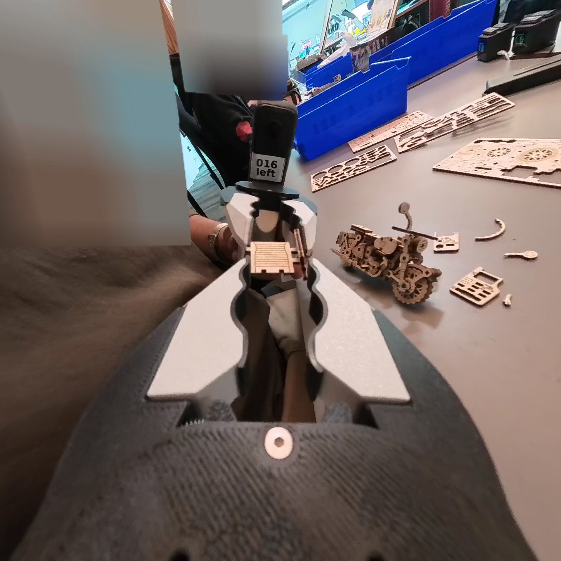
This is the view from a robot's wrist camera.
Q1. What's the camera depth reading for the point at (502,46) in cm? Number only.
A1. 56.6

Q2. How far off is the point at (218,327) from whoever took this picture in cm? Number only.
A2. 8.3

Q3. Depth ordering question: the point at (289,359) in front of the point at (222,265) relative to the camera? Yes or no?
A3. yes

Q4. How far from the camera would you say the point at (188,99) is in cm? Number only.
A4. 101.3

